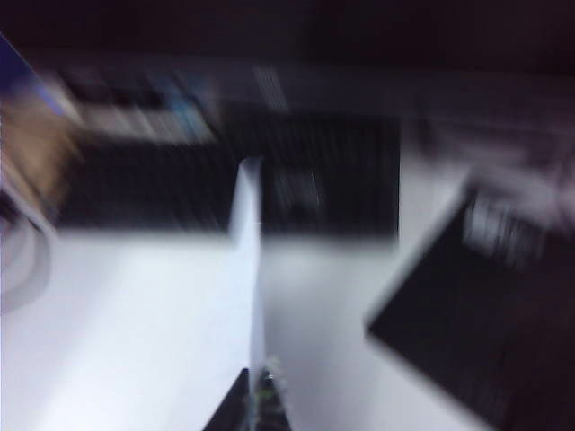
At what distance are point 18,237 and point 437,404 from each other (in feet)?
1.858

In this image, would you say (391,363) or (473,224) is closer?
(391,363)

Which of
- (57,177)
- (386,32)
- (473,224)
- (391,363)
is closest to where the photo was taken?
(386,32)

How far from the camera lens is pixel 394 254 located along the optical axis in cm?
45.2

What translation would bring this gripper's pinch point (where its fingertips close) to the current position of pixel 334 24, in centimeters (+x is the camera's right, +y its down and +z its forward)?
(4.0, -17.9, 21.2)

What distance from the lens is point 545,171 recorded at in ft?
1.529

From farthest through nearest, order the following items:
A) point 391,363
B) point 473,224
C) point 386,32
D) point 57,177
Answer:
1. point 57,177
2. point 473,224
3. point 391,363
4. point 386,32

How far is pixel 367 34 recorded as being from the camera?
0.307 m

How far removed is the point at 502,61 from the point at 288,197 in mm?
249

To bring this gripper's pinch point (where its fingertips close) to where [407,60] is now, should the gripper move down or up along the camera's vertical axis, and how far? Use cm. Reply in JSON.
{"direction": "up", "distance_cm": 15.6}

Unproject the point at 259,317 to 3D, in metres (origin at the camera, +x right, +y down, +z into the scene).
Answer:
(-0.036, 0.112, 0.442)

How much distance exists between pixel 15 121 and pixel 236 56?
1.070ft

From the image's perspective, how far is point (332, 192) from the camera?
1.494 feet

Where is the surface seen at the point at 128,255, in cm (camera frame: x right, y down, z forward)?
(-20.8, 5.2, 51.9)

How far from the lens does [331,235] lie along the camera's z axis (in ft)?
1.440

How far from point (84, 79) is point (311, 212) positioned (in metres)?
0.296

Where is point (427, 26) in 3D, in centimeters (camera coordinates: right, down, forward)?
(9.4, -13.2, 28.8)

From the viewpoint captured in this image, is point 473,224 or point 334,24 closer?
point 334,24

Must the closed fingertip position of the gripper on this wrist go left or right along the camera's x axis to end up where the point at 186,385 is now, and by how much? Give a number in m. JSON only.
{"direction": "left", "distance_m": 0.099}

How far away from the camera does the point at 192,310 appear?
1.512 feet

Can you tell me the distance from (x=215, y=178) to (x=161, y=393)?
0.245m

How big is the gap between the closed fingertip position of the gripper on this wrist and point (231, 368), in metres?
0.349

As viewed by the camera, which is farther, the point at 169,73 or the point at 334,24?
the point at 169,73

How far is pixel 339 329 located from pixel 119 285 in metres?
0.270

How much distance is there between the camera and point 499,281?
0.412m

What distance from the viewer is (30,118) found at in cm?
53.4

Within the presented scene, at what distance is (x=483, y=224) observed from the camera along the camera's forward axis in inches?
17.60
